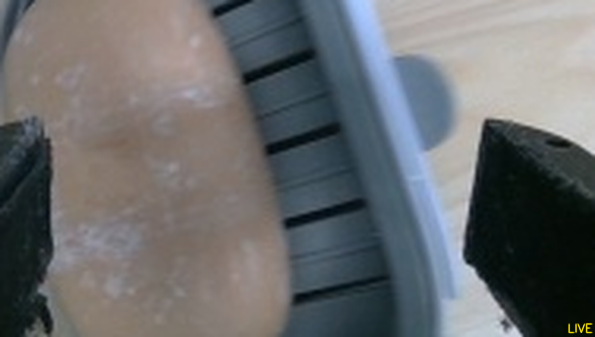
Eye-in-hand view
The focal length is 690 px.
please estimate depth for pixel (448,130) Roughly 202 millimetres.
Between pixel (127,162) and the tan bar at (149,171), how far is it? Roughly 5 millimetres.
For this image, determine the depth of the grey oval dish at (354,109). Roughly 137 millimetres.
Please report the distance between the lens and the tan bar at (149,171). Roughly 143 millimetres.
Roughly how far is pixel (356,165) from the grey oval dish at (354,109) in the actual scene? Roughly 13 millimetres.
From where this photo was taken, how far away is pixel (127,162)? Roughly 143 millimetres.
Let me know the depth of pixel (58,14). Roughly 143 millimetres.
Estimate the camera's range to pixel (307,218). Roughly 151 millimetres.
